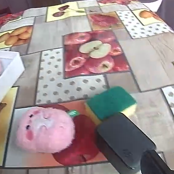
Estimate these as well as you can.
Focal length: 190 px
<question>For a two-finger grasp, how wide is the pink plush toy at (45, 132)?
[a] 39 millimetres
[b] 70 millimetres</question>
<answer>[b] 70 millimetres</answer>
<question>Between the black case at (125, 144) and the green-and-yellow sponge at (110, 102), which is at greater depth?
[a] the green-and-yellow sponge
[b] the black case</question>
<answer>[a] the green-and-yellow sponge</answer>
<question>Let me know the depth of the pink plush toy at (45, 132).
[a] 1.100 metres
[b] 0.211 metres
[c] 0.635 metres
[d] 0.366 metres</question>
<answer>[b] 0.211 metres</answer>
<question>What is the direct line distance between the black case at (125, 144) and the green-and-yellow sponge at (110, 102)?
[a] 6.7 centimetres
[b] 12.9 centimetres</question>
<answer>[a] 6.7 centimetres</answer>
